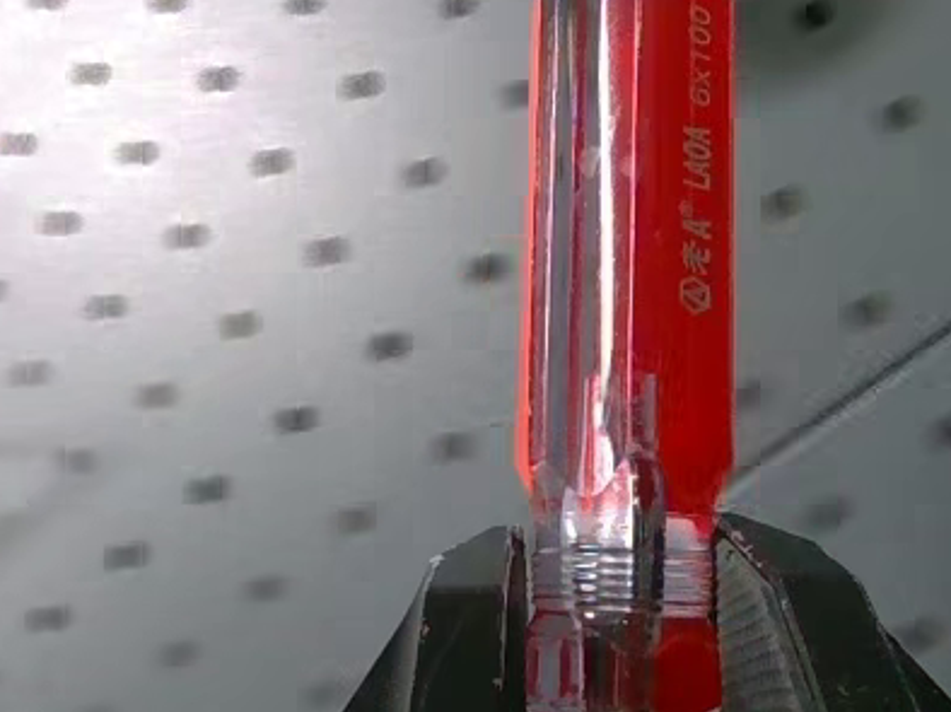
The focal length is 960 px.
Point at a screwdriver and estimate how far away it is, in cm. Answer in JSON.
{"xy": [628, 286], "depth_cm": 10.4}
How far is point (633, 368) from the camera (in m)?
0.103
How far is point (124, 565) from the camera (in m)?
0.225
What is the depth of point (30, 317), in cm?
23.5
